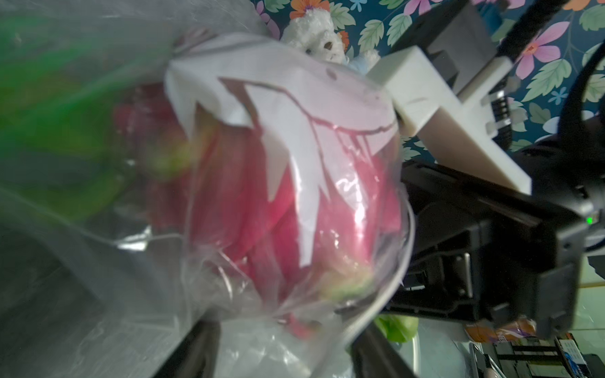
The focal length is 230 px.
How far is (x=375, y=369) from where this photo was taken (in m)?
0.070

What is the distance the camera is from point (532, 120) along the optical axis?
1.723ft

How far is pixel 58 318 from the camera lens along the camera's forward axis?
12.3 centimetres

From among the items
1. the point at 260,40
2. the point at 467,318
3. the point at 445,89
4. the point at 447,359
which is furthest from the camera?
the point at 447,359

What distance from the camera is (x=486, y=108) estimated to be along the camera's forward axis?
0.114 m

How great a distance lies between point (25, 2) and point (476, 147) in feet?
1.087

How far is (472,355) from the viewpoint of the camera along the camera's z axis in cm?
60.8

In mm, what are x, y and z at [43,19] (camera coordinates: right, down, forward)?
(-212, -131, 174)

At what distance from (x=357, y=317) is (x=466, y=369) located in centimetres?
68.5

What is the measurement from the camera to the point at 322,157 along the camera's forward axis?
6.1 centimetres

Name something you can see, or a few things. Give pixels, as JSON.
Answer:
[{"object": "crinkled clear plastic zip-top bag", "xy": [113, 266]}]

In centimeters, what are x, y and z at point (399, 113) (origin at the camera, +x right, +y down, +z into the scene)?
(4.0, -3.0, 9.9)

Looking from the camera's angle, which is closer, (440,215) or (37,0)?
(440,215)

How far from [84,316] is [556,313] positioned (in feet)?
0.795

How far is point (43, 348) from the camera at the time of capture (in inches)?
4.51

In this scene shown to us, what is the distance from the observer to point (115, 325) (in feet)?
0.459

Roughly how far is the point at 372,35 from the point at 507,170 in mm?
505

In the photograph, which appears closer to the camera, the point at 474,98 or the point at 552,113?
the point at 474,98
